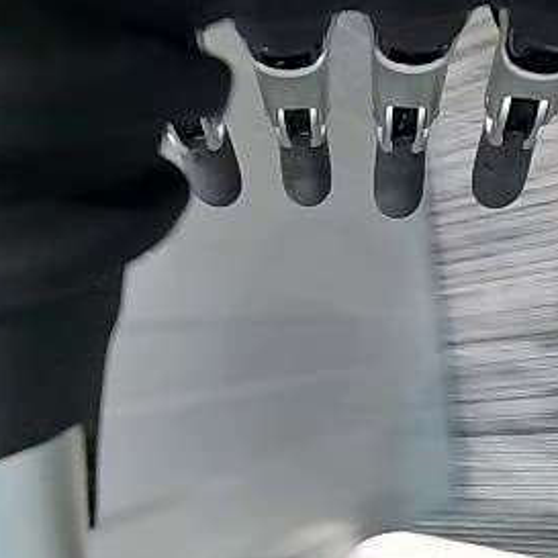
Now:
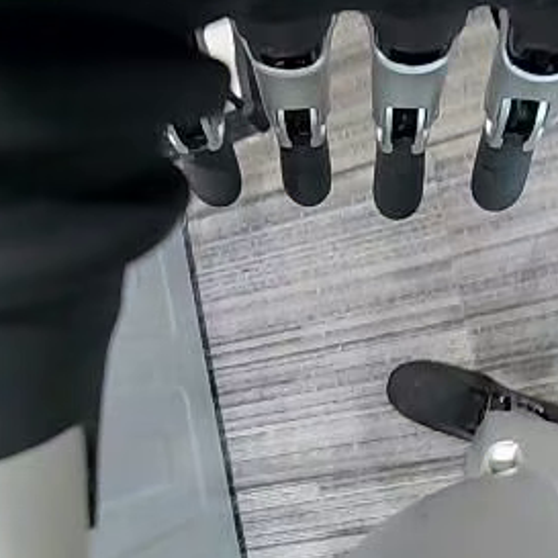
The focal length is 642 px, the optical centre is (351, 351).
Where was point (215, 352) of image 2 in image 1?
[438, 206]
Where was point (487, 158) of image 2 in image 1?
on the gripper
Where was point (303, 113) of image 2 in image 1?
on the gripper
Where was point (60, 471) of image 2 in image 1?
on the gripper
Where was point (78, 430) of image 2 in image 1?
on the gripper
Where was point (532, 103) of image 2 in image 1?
on the gripper
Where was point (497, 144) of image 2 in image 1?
on the gripper
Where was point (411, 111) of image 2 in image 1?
on the gripper
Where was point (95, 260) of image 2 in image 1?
on the gripper
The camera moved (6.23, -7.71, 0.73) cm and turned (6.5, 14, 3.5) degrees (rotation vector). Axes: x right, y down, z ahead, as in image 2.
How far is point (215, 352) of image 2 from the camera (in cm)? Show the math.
Match in image 1: (438, 206)
Lens distortion: small
Without the rotation = (438, 206) rotated by (-6.5, -14, -3.5) degrees = (273, 281)
Shift in y = 281 - 352 = -71 px
Pixels from centre = 281 - 351 = -70 px
Depth = (focal length * move down - pixels from centre * move ahead) / shift = (642 * (-7.71) - (-70) * 0.73) / (-71) = (-4949.82 - (-51.1)) / (-71) = -4898.72 / (-71) = 69.0 cm
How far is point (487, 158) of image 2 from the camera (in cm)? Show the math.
Match in image 1: it moves with the camera, so can't triangulate
Depth by eye ~ 18.2 cm
